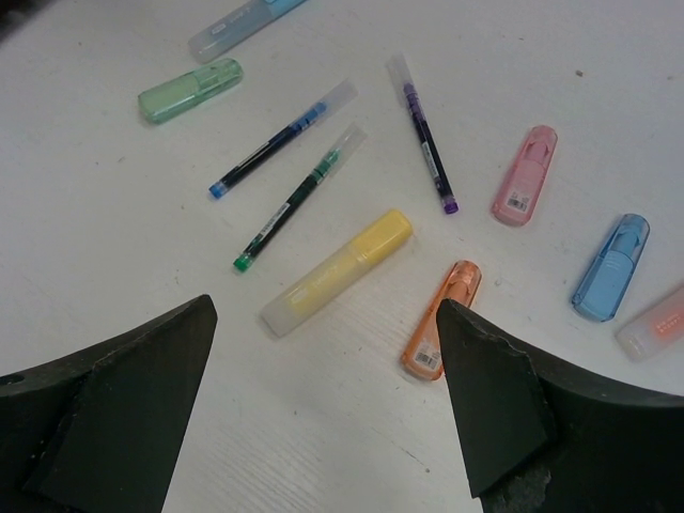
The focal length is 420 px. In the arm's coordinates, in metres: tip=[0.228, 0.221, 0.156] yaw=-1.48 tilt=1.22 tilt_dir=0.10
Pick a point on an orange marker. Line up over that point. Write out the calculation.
Orange marker: at (421, 358)
Spot straight below the gripper: (338, 356)
Offset right in the image ≈ 0.053 m
Offset up in the image ≈ -0.003 m
Image right, in the arm's axes = (cos(yaw), sin(yaw)) = (cos(-1.48), sin(-1.48)) = (0.091, -0.996)
Image up, in the arm's axes = (-sin(yaw), cos(yaw)) = (0.996, 0.091)
Move = offset right × image right + offset up × image up = 0.053 × (0.091, -0.996) + (-0.003) × (0.996, 0.091) = (0.002, -0.053) m
New position = tip + move = (0.228, 0.221) + (0.002, -0.053) = (0.230, 0.168) m
Length of the move = √(0.002² + (-0.053)²) = 0.053 m
Lined up before moving (within 0.02 m)? 0.053 ≥ 0.02, so no
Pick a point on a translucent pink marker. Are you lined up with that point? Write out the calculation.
Translucent pink marker: at (514, 205)
Spot straight below the gripper: (338, 356)
Offset right in the image ≈ 0.124 m
Offset up in the image ≈ 0.102 m
Image right, in the arm's axes = (cos(yaw), sin(yaw)) = (cos(-1.48), sin(-1.48)) = (0.091, -0.996)
Image up, in the arm's axes = (-sin(yaw), cos(yaw)) = (0.996, 0.091)
Move = offset right × image right + offset up × image up = 0.124 × (0.091, -0.996) + 0.102 × (0.996, 0.091) = (0.113, -0.114) m
New position = tip + move = (0.228, 0.221) + (0.113, -0.114) = (0.341, 0.107) m
Length of the move = √(0.113² + (-0.114)²) = 0.161 m
Lined up (within 0.02 m)? 0.161 ≥ 0.02, so no
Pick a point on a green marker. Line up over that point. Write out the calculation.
Green marker: at (353, 138)
Spot straight below the gripper: (338, 356)
Offset right in the image ≈ 0.010 m
Offset up in the image ≈ 0.166 m
Image right, in the arm's axes = (cos(yaw), sin(yaw)) = (cos(-1.48), sin(-1.48)) = (0.091, -0.996)
Image up, in the arm's axes = (-sin(yaw), cos(yaw)) = (0.996, 0.091)
Move = offset right × image right + offset up × image up = 0.010 × (0.091, -0.996) + 0.166 × (0.996, 0.091) = (0.166, 0.005) m
New position = tip + move = (0.228, 0.221) + (0.166, 0.005) = (0.394, 0.226) m
Length of the move = √(0.166² + 0.005²) = 0.166 m
Lined up before moving (within 0.02 m)? 0.166 ≥ 0.02, so no
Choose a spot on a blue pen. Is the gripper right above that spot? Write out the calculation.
Blue pen: at (345, 91)
Spot straight below the gripper: (338, 356)
Offset right in the image ≈ 0.005 m
Offset up in the image ≈ 0.209 m
Image right, in the arm's axes = (cos(yaw), sin(yaw)) = (cos(-1.48), sin(-1.48)) = (0.091, -0.996)
Image up, in the arm's axes = (-sin(yaw), cos(yaw)) = (0.996, 0.091)
Move = offset right × image right + offset up × image up = 0.005 × (0.091, -0.996) + 0.209 × (0.996, 0.091) = (0.209, 0.014) m
New position = tip + move = (0.228, 0.221) + (0.209, 0.014) = (0.437, 0.235) m
Length of the move = √(0.209² + 0.014²) = 0.209 m
Lined up (within 0.02 m)? 0.209 ≥ 0.02, so no
